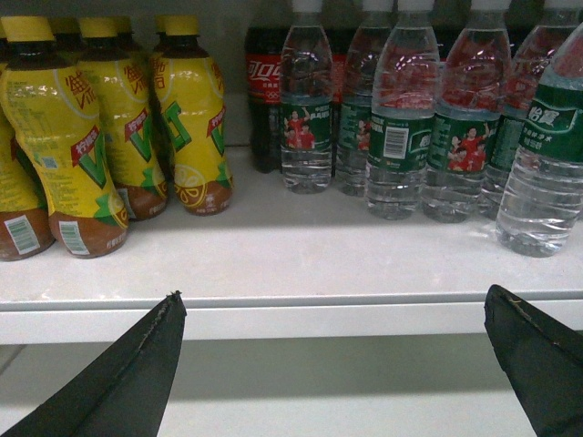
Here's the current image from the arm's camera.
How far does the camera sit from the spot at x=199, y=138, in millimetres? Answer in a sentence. The range from the camera to the spot at x=199, y=138 is 378 millimetres.
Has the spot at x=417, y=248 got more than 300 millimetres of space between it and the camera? yes
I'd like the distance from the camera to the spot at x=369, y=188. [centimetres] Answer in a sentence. From the lens, the spot at x=369, y=188 is about 42 centimetres away.
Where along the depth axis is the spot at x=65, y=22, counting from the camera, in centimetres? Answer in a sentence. Measured from the camera, the spot at x=65, y=22 is 34 centimetres away.
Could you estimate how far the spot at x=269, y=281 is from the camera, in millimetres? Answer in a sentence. The spot at x=269, y=281 lies at roughly 327 millimetres from the camera.
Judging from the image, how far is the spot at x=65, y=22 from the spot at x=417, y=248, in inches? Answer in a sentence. distance from the spot at x=65, y=22 to the spot at x=417, y=248 is roughly 16 inches
